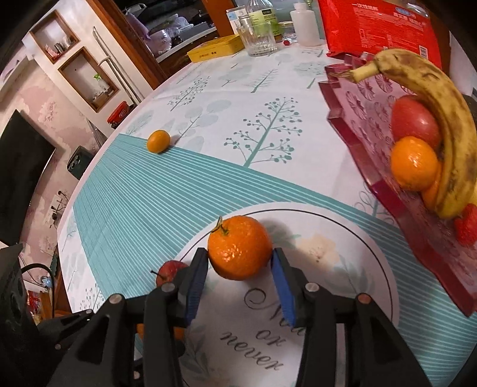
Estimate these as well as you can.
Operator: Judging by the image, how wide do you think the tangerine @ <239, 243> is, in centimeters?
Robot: 4.1
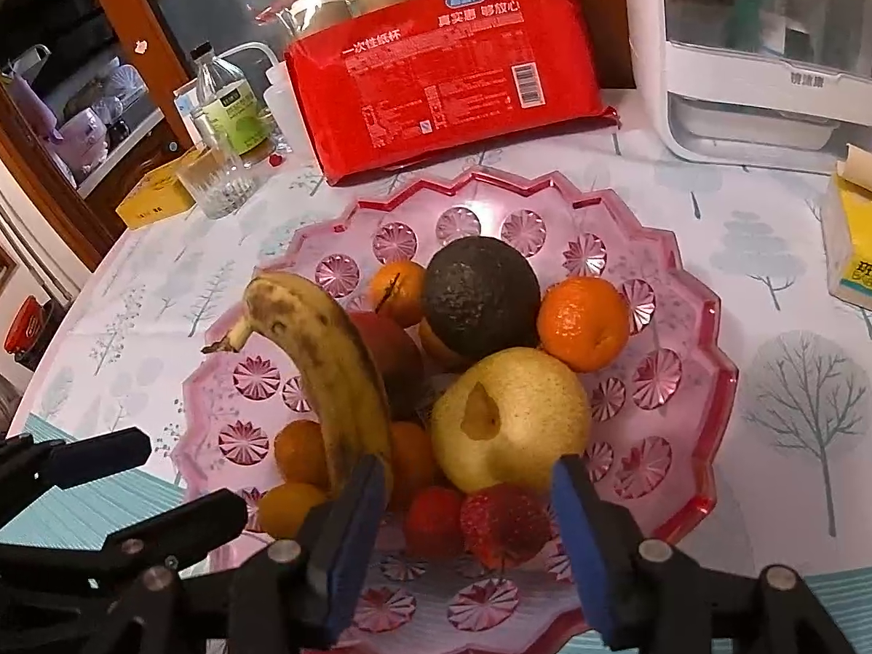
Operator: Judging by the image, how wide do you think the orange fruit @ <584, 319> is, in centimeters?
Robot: 4.3
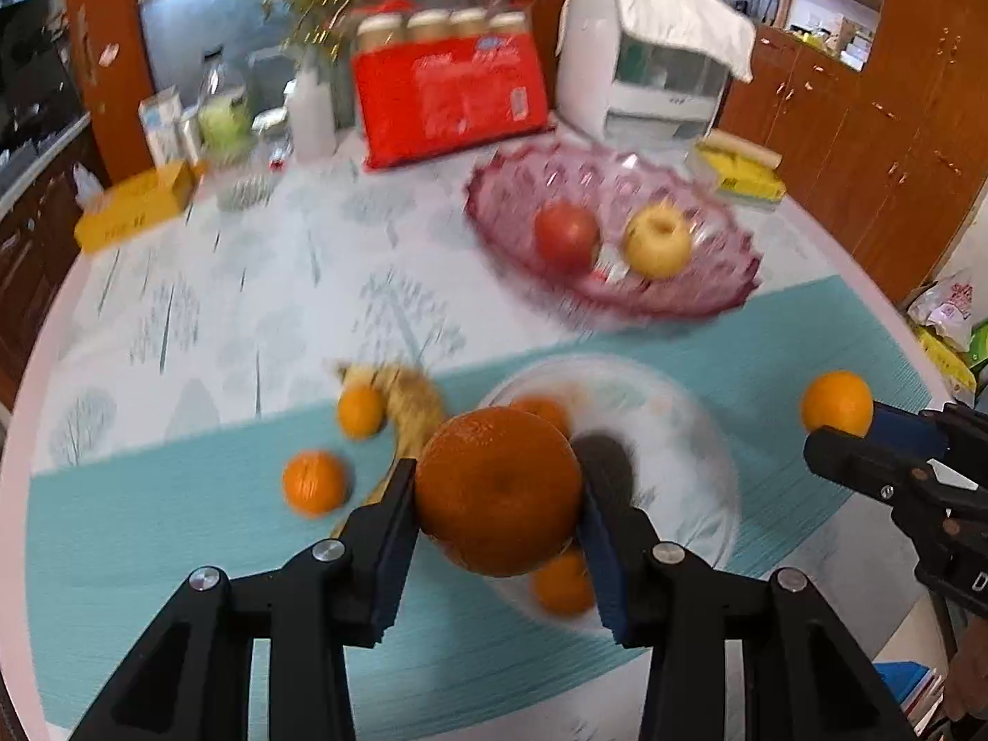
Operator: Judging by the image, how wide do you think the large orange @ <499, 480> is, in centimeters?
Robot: 4.0
